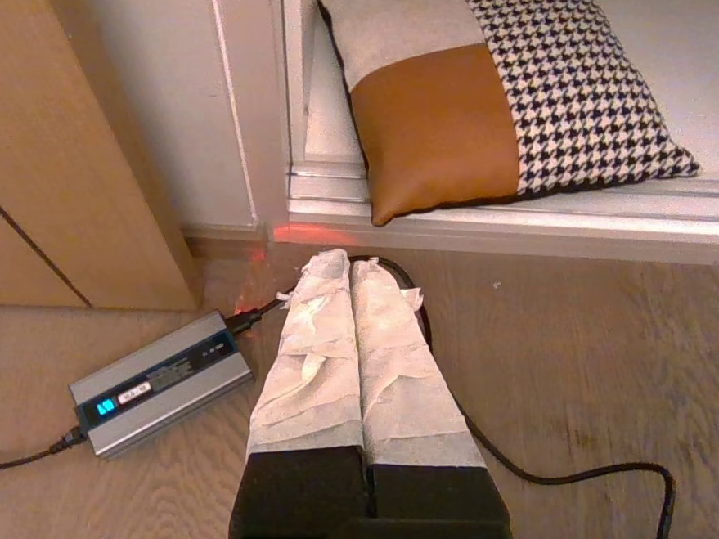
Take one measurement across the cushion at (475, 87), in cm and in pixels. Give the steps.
Real span ≈ 40.2 cm
Edges: (351, 108), (632, 63)
Apparent span = √((632 − 351)² + (108 − 63)²) = 285 px
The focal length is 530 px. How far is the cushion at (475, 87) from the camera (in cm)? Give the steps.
Depth = focal length × real span / apparent span = 530 × 40.2 / 285 = 74.8 cm
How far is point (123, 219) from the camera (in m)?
0.56
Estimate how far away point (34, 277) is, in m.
0.69
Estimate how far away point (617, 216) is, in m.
0.76
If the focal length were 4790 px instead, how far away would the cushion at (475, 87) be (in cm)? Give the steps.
Depth = focal length × real span / apparent span = 4790 × 40.2 / 285 = 675.6 cm
